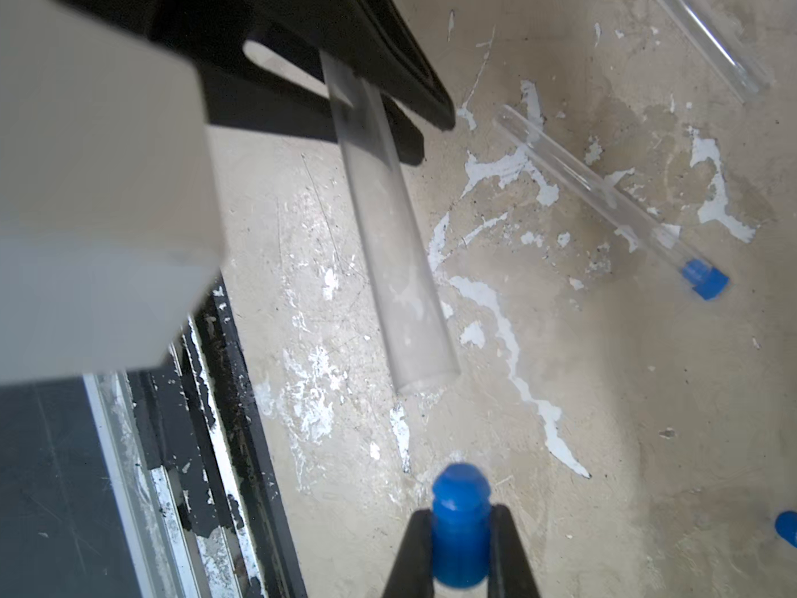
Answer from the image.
the blue stopper at <461, 487> width ... 1.3 cm.
more distant: the blue stopper at <461, 487> or the test tube at <643, 231> ... The test tube.
